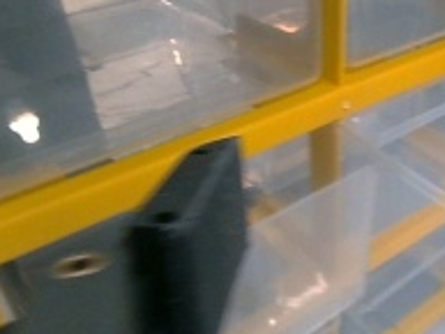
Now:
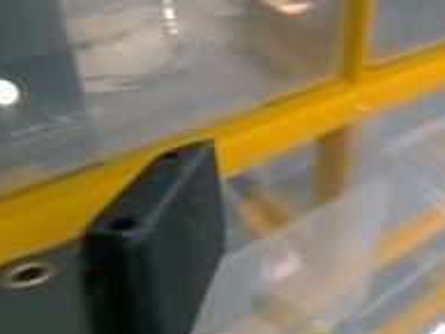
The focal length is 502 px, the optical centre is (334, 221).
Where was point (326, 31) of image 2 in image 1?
[306, 38]
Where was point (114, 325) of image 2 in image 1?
on the gripper
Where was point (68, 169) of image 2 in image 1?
[81, 167]
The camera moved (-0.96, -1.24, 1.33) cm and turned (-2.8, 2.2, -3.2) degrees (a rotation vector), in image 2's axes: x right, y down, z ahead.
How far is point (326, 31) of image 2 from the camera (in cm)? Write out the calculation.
Same point in image 1: (306, 38)
Lens distortion: small
Corrected for the turn = (306, 38) rotated by (2.8, -2.2, 3.2) degrees = (297, 7)
Disparity in x = 297 - 326 = -29 px
Pixels from centre = 297 - 334 = -37 px
Depth = (focal length * move right - pixels from centre * move ahead) / disparity = (502 * (-0.96) - (-37) * 1.33) / (-29) = (-481.92 - (-49.21)) / (-29) = -432.71 / (-29) = 14.9 cm
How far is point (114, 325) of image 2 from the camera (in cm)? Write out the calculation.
Same point in image 1: it moves with the camera, so can't triangulate
Estimated depth: about 8.0 cm
